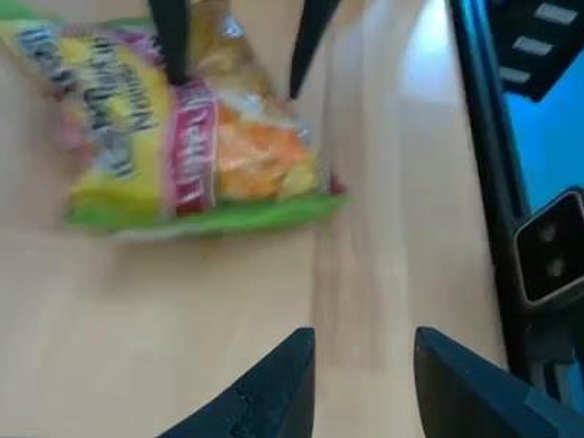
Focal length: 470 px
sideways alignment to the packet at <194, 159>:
left: 0.060m
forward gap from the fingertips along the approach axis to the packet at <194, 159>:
0.092m
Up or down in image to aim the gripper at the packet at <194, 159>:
up
